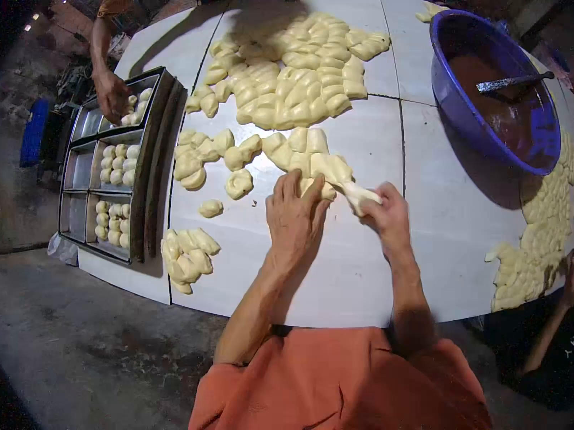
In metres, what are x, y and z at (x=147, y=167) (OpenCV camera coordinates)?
(-0.308, -0.103, 0.407)

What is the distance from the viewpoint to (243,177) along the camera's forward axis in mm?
420

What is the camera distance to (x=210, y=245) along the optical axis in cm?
42.4

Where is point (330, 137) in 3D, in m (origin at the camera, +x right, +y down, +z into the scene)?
(0.083, -0.154, 0.411)

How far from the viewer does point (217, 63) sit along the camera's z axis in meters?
0.436

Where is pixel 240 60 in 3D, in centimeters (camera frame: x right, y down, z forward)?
(-12.1, -37.3, 43.1)

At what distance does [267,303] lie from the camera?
34.2cm

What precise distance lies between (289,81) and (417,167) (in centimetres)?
31.9

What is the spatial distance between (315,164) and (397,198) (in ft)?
0.529

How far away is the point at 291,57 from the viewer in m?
0.402

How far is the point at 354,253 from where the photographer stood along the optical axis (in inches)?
15.36

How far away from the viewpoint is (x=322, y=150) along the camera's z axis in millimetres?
400

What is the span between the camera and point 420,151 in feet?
1.240

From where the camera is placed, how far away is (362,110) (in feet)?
1.312

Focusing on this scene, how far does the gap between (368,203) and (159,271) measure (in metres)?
0.476
